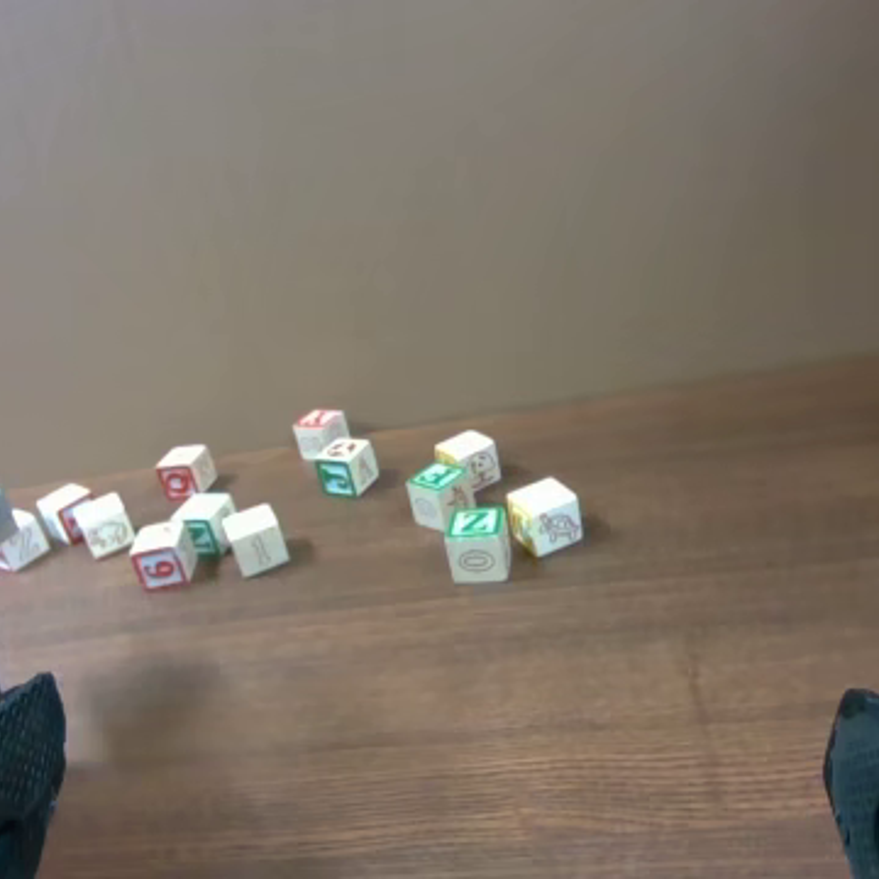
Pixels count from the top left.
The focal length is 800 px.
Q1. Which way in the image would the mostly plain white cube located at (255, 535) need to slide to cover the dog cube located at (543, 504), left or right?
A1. right

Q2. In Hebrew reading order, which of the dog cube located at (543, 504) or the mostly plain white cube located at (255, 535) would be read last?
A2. the mostly plain white cube

